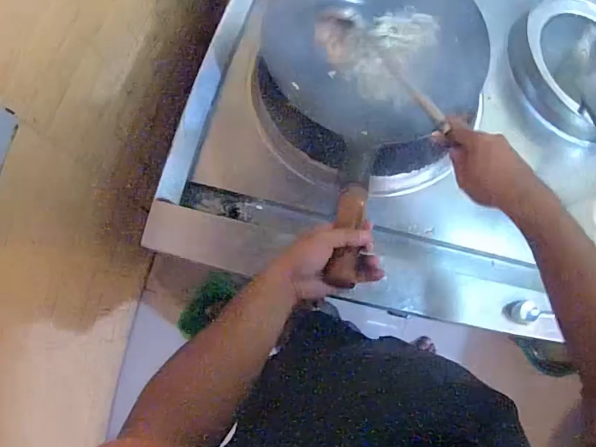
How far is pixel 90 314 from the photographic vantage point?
3.301 ft

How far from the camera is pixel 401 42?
68.6 cm

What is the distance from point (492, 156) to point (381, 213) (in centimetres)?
28.2

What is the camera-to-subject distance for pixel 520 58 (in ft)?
2.443

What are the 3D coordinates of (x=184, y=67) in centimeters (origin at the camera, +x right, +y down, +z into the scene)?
(-29.0, -39.0, 107.1)

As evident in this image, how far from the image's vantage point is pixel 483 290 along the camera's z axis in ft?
2.356

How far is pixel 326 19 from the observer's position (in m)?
0.655

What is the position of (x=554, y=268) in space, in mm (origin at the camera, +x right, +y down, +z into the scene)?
(230, 42, 361)

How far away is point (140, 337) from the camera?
1.334 meters

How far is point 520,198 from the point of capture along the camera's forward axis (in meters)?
0.388

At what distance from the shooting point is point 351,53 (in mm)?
717

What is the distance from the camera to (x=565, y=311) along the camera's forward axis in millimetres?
342

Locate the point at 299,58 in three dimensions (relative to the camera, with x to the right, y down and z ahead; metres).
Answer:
(0.000, -0.252, 0.662)
